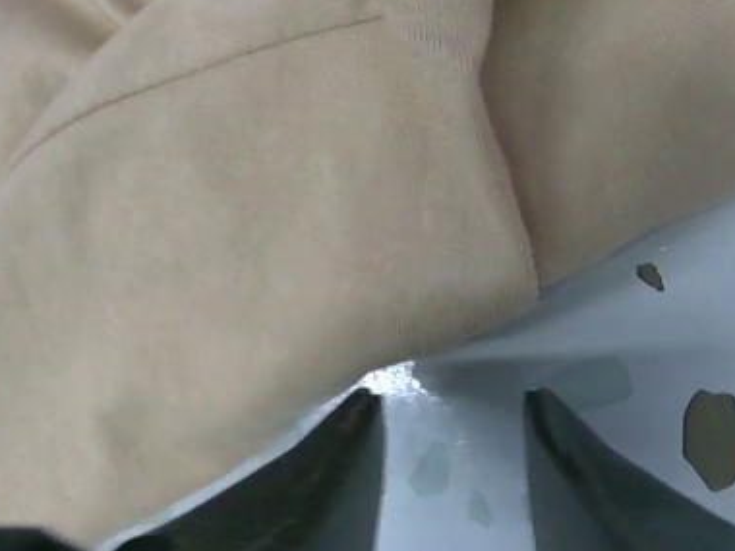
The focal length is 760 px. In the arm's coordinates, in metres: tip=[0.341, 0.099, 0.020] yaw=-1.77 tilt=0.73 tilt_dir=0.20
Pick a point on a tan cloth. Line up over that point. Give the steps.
Tan cloth: pixel (285, 105)
Spot straight below the gripper: (468, 391)
Offset right in the picture ≈ -0.025 m
Offset up in the picture ≈ 0.057 m
Picture right, in the arm's axes = (cos(yaw), sin(yaw)) = (cos(-1.77), sin(-1.77)) = (-0.198, -0.980)
Picture up, in the arm's axes = (-sin(yaw), cos(yaw)) = (0.980, -0.198)
Move = offset right × picture right + offset up × picture up = -0.025 × (-0.198, -0.980) + 0.057 × (0.980, -0.198) = (0.061, 0.013) m
Goal = tip + move = (0.341, 0.099) + (0.061, 0.013) = (0.402, 0.112) m
Length of the move = √(0.061² + 0.013²) = 0.062 m
Lined up before moving (within 0.02 m)? 0.062 ≥ 0.02, so no
